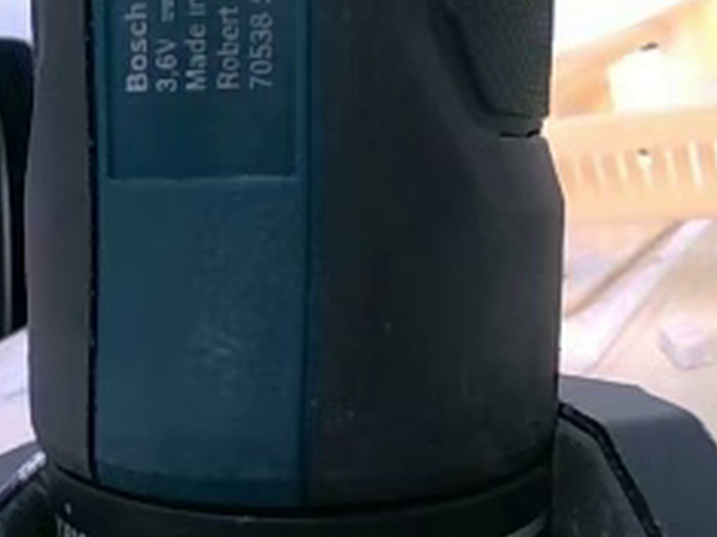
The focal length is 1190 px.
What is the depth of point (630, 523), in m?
0.072
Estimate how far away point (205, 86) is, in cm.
7.0
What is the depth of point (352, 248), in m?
0.071
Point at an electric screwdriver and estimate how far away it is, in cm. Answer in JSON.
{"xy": [294, 205], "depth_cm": 7.0}
